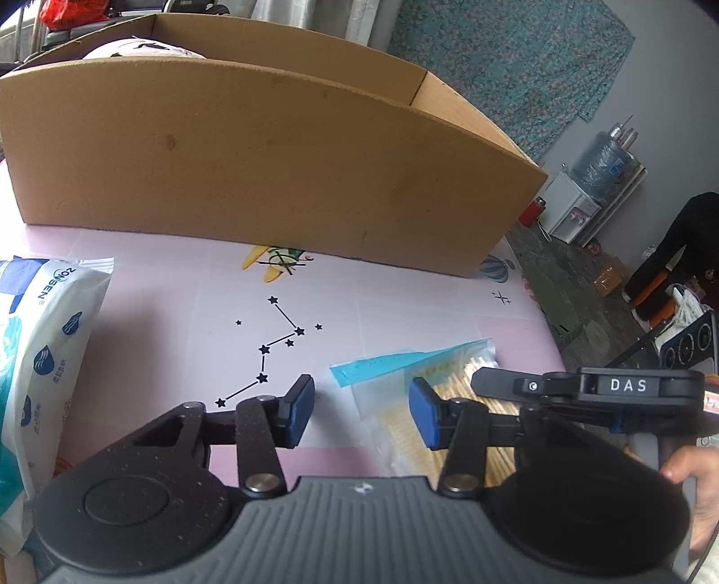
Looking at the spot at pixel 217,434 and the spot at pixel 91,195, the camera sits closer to the spot at pixel 217,434.
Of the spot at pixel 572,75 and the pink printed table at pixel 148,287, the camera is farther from the spot at pixel 572,75.
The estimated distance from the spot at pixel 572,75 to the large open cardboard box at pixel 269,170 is 1933mm.
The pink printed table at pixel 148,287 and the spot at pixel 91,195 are 81mm apart.
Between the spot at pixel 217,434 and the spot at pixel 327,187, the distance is 149mm.
